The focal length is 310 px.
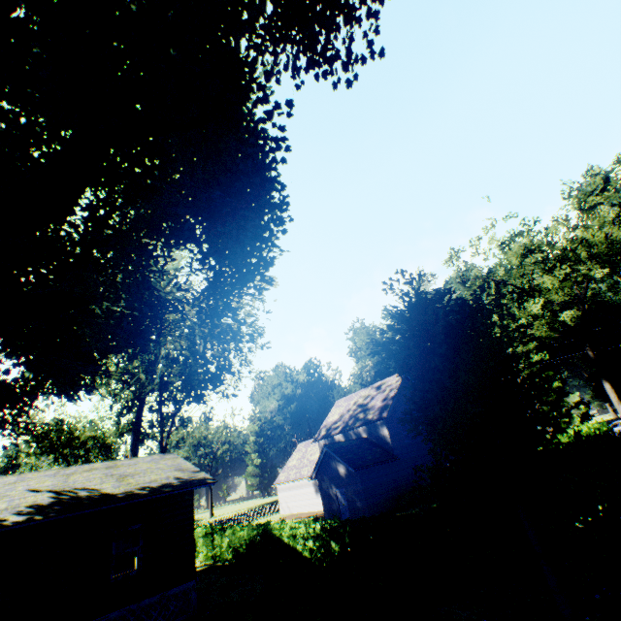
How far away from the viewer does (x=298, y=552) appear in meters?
14.4

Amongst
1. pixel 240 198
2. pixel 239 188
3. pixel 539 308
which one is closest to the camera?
pixel 240 198

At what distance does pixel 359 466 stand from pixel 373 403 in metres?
9.08

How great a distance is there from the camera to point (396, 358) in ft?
33.3

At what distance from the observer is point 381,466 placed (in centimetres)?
2616

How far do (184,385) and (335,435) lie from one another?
1732 centimetres

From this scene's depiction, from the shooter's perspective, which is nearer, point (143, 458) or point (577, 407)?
point (143, 458)

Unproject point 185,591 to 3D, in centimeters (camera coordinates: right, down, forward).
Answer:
(-503, 1134, 1253)

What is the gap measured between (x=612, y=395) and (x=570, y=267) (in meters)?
11.4

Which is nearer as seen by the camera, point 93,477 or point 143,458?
point 93,477

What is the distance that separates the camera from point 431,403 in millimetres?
8906

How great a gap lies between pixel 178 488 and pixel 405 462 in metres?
21.6

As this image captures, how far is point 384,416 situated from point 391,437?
6.24ft

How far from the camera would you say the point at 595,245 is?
25906mm

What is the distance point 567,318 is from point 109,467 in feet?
113

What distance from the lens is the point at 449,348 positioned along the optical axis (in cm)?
941

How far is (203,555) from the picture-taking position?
73.0 ft

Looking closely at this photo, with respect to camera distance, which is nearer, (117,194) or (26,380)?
(117,194)

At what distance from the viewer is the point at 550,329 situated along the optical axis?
94.4 ft

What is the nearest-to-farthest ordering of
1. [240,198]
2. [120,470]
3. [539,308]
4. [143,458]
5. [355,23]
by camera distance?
[355,23] < [240,198] < [120,470] < [143,458] < [539,308]

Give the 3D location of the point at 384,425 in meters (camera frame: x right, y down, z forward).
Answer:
(6.91, 10.71, 28.92)

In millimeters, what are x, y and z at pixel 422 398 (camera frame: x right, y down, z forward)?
(3404, 2667, 9430)

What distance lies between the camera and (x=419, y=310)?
9773 mm
